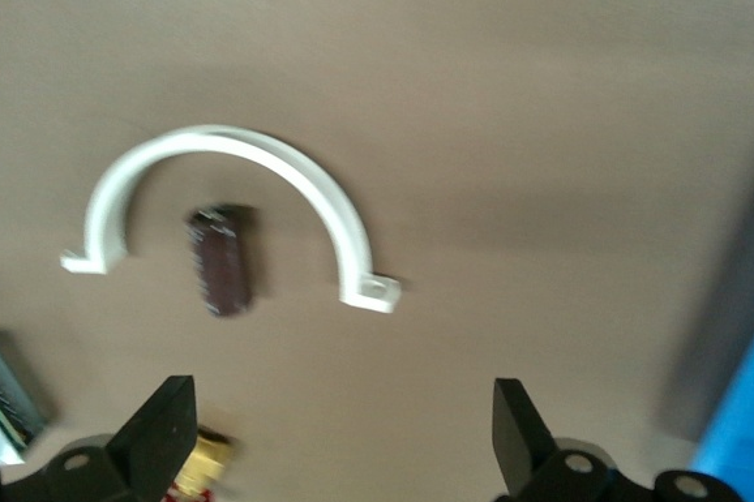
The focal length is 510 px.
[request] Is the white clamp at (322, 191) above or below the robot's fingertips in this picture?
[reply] Above
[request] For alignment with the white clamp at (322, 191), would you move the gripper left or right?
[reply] Left
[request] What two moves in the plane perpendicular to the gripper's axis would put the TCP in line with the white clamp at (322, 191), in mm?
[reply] Left 18 millimetres; up 65 millimetres
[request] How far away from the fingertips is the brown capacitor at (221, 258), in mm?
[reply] 146 millimetres
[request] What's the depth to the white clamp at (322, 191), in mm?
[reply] 265 millimetres
